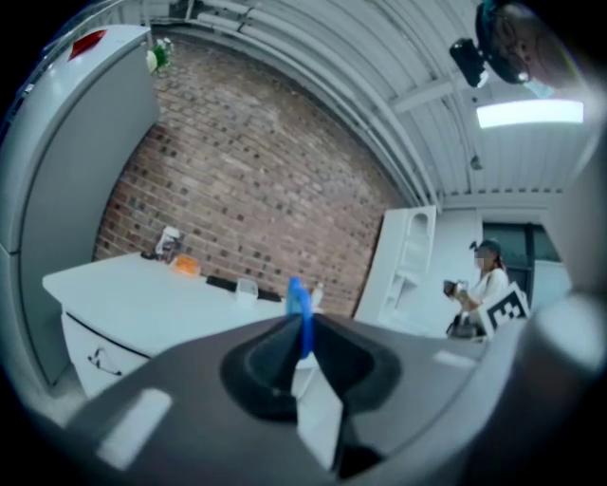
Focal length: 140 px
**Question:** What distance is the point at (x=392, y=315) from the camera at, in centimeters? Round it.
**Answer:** 131 cm.

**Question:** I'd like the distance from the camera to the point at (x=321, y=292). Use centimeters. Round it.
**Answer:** 103 cm.

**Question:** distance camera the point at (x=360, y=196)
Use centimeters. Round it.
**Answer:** 135 cm.

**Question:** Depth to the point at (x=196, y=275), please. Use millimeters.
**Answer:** 614 mm.

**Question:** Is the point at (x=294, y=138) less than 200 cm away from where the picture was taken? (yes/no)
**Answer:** Yes.

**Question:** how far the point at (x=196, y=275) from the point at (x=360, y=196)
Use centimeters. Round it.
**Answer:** 148 cm.

